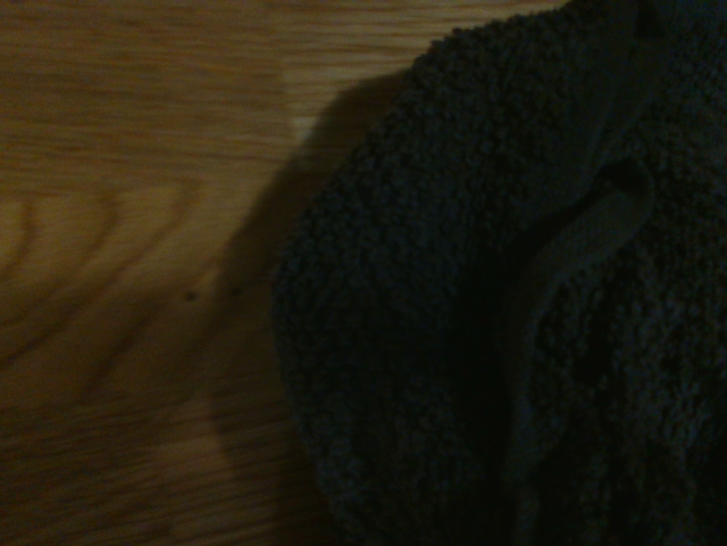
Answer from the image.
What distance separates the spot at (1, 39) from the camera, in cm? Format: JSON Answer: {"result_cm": 16.1}
